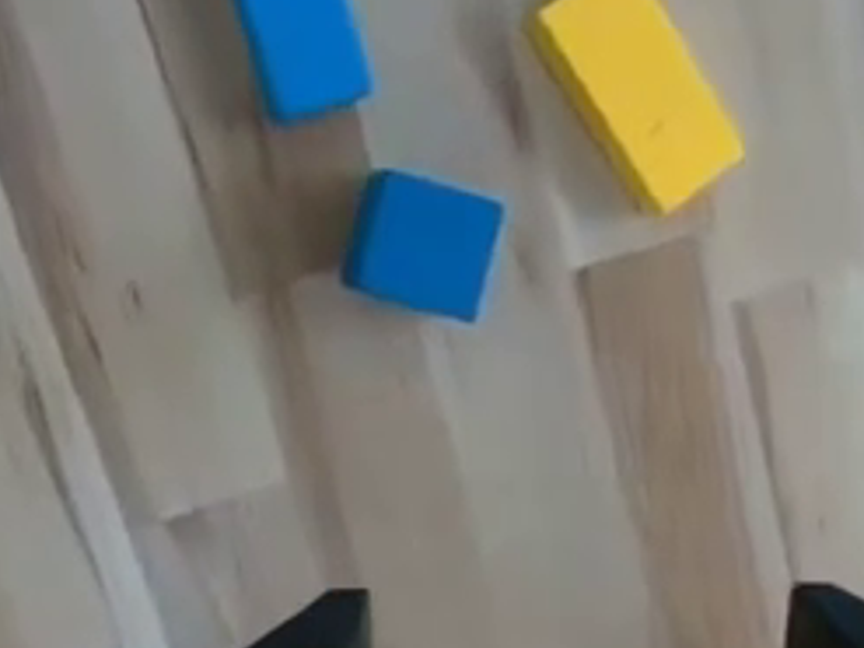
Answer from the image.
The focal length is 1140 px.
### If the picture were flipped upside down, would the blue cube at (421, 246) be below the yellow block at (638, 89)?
no

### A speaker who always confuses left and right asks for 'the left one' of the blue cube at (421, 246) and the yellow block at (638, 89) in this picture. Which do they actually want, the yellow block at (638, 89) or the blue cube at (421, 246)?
the yellow block

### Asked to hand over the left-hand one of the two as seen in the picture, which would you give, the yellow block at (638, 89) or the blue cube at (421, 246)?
the blue cube

